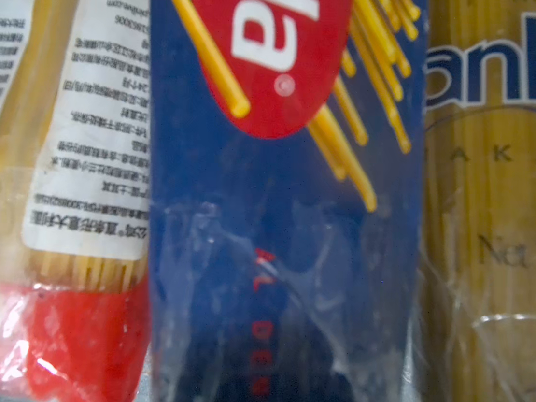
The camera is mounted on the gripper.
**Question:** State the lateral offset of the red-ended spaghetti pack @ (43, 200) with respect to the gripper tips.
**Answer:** From here, 6.4 centimeters left.

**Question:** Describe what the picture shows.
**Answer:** A close-up of three packages of pasta side by side: a clear one with a red end and a white label on the left, a blue one with a red logo in the middle, and a clear one with dark blue lettering on the right.

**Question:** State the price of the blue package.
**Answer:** Can't tell from the photo.

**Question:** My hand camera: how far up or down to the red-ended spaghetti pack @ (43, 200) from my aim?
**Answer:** I'd say 4.3 centimeters up.

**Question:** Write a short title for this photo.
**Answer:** Pasta packages side by side

